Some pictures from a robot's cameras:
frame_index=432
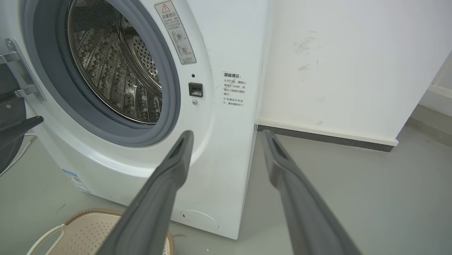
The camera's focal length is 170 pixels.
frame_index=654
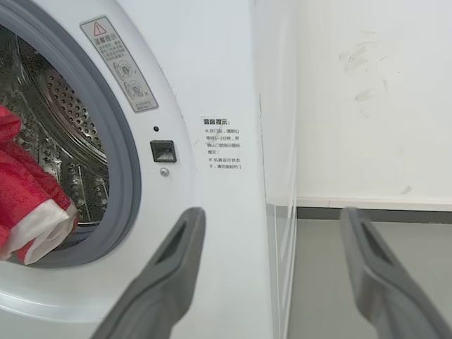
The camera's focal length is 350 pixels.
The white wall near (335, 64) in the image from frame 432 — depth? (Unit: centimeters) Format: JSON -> {"estimate_cm": 71.0}
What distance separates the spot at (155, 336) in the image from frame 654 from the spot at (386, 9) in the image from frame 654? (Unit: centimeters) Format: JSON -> {"estimate_cm": 85.0}
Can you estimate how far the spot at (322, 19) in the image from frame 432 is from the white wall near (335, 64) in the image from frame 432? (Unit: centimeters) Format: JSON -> {"estimate_cm": 18.8}
